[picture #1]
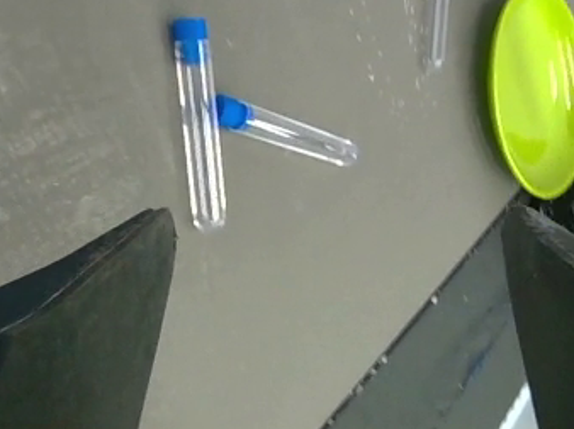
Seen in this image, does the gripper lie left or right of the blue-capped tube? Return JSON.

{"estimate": "right"}

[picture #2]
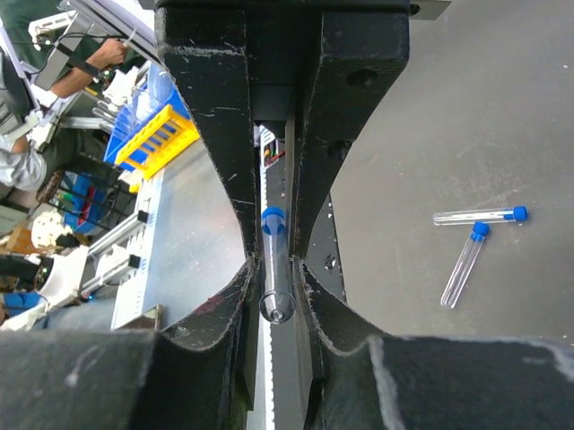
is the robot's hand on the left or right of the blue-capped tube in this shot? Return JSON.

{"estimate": "left"}

